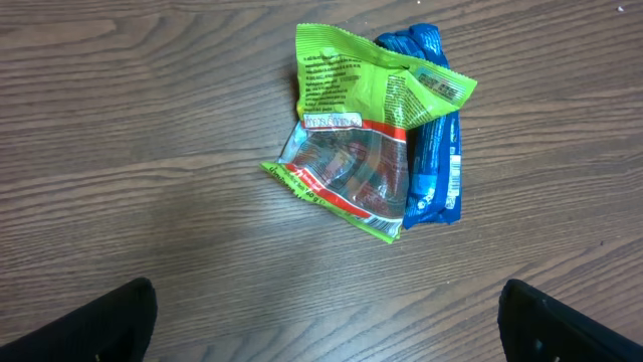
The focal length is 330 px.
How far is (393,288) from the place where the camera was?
30.6 cm

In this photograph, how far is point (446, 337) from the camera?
1.030 feet

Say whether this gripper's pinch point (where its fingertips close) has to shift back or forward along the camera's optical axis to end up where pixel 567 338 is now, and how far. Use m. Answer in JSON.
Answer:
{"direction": "back", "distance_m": 0.031}

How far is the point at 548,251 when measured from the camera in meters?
0.337

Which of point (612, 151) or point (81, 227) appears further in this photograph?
point (612, 151)

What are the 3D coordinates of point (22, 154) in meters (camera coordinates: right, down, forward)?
(-0.238, -0.022, 0.255)

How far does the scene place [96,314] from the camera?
7.1 centimetres

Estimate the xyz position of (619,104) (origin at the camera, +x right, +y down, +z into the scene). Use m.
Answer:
(0.330, -0.087, 0.360)

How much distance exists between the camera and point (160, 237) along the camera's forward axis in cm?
27.1

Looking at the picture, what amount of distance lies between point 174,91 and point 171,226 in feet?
0.378

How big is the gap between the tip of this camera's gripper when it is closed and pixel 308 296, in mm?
208

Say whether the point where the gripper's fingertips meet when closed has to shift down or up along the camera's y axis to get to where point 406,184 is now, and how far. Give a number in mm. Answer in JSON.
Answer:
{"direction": "up", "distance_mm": 32}

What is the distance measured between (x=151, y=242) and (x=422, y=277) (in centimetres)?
24.5

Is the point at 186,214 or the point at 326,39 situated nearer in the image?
the point at 326,39

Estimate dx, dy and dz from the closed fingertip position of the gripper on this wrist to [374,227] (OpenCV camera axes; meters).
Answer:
(0.045, 0.005, 0.185)

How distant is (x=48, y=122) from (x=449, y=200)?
1.110 ft

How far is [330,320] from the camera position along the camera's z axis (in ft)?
0.966

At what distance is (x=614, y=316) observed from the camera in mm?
349

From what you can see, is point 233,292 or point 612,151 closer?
point 233,292

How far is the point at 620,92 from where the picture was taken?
36.1cm

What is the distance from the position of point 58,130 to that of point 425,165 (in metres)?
0.304

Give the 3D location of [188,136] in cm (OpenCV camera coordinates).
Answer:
(-11.5, -3.9, 27.8)

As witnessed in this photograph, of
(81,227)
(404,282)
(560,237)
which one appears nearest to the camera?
(81,227)

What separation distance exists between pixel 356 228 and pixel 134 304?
0.758 ft

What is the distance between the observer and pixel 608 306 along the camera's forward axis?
0.348 m

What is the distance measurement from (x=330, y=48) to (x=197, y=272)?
0.690ft

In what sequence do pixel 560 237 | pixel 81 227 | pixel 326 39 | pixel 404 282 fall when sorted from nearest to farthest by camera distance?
pixel 326 39 → pixel 81 227 → pixel 404 282 → pixel 560 237
